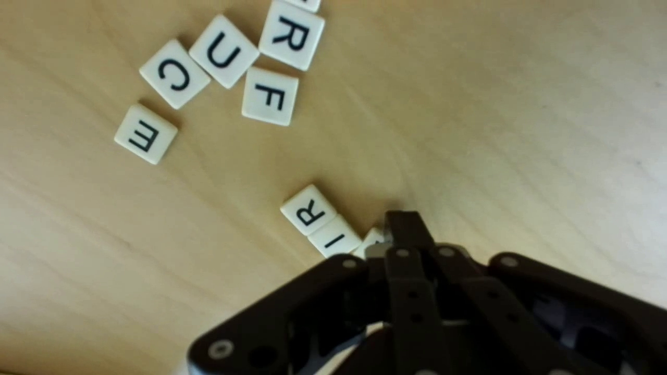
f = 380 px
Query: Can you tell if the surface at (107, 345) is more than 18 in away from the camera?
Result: no
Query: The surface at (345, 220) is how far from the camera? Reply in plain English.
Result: The surface at (345, 220) appears at a camera distance of 6.8 in.
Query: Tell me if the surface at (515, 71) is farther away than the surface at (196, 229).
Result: no
